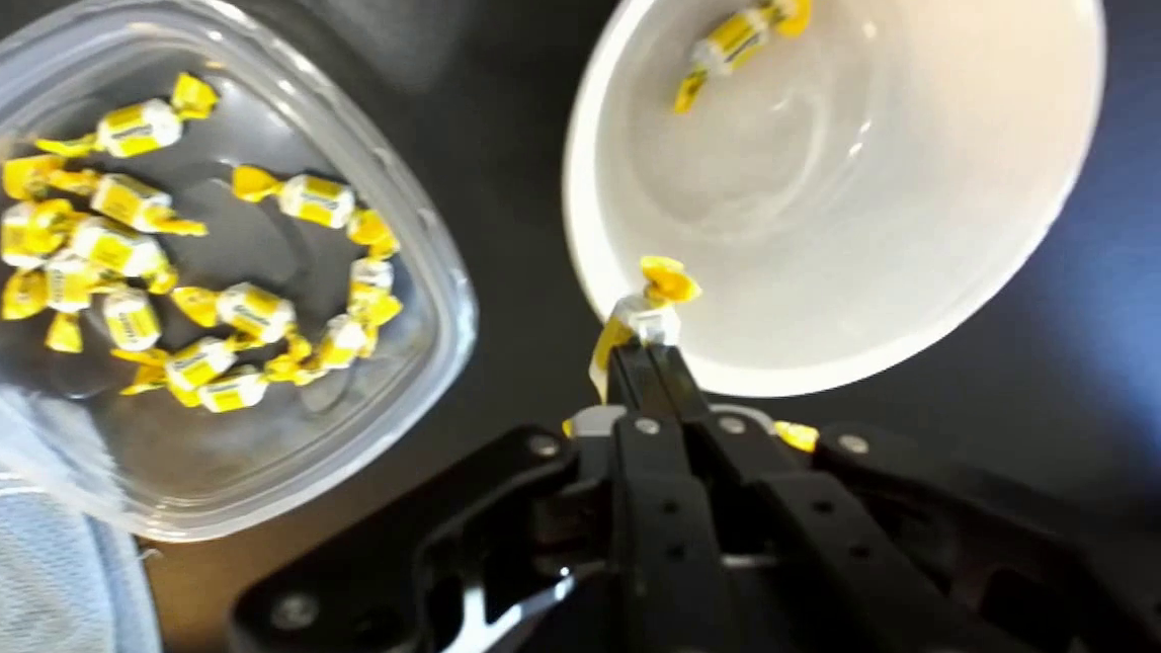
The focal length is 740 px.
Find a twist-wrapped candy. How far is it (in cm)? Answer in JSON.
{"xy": [142, 128], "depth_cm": 25.8}
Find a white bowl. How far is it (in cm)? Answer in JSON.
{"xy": [852, 185], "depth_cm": 28.9}
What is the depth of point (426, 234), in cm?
28.8
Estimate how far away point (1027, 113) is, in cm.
23.2
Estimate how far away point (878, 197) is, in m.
0.282
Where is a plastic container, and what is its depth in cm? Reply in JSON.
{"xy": [177, 472], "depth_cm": 33.1}
